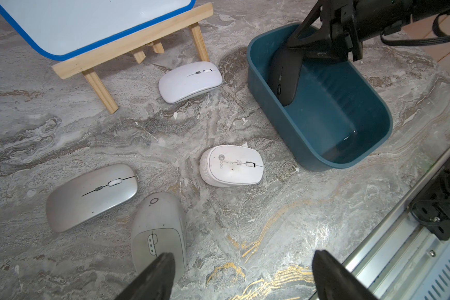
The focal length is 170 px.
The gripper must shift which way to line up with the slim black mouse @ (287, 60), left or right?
right
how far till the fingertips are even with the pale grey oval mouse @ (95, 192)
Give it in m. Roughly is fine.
0.12
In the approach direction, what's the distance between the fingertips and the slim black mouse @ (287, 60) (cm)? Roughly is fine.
27
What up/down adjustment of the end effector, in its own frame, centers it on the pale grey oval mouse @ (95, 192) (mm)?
down: 51
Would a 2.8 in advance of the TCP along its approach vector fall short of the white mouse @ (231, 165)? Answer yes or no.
Yes.
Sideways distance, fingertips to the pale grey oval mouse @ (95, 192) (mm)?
left: 193
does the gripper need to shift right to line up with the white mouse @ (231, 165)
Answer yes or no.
No.
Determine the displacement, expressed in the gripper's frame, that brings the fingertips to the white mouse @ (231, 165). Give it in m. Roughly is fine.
left: 0.02, then down: 0.03, then forward: 0.16
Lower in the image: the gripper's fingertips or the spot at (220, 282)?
The spot at (220, 282).
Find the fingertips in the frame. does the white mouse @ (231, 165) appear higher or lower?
Higher.
